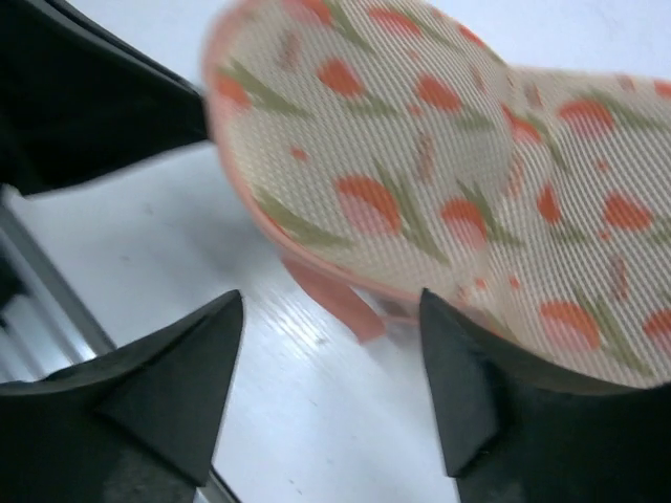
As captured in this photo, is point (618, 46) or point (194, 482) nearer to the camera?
point (194, 482)

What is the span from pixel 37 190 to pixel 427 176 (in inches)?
6.13

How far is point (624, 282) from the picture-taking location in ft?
0.628

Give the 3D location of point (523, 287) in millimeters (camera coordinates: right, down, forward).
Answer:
(86, 18, 198)

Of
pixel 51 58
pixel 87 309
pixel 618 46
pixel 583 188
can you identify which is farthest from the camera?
pixel 87 309

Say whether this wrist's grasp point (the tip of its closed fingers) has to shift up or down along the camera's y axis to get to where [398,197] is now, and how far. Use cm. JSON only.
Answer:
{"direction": "up", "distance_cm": 4.0}

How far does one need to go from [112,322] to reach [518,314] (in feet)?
0.888

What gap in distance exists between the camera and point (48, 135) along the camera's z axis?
6.13 inches

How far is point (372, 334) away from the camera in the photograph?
0.814 feet

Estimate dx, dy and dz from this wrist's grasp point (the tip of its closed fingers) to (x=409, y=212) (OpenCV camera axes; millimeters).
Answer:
(33, -34, 26)

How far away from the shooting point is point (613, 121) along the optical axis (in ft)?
0.658

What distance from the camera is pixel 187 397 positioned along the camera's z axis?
0.098 m

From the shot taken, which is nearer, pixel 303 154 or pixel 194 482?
pixel 194 482

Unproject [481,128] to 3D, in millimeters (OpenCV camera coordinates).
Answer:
(66, -58, 198)

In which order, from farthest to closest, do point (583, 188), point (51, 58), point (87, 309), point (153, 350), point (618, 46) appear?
point (87, 309)
point (618, 46)
point (583, 188)
point (51, 58)
point (153, 350)

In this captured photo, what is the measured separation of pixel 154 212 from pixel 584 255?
0.908 feet

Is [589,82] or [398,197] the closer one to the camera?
[398,197]

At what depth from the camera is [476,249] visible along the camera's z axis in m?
0.191

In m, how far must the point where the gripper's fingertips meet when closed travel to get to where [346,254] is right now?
0.024

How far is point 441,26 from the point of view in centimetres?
21.1

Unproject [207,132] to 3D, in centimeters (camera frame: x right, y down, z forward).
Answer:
(-6.1, -5.2, 18.4)

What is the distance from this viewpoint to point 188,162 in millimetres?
301

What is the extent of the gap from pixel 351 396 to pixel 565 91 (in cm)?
20.8

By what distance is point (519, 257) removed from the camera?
0.656 ft

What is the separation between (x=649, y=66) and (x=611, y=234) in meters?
0.129

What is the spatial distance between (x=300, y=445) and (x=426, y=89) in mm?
217

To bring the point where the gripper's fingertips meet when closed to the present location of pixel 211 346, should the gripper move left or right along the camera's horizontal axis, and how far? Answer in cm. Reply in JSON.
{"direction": "left", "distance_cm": 3.2}
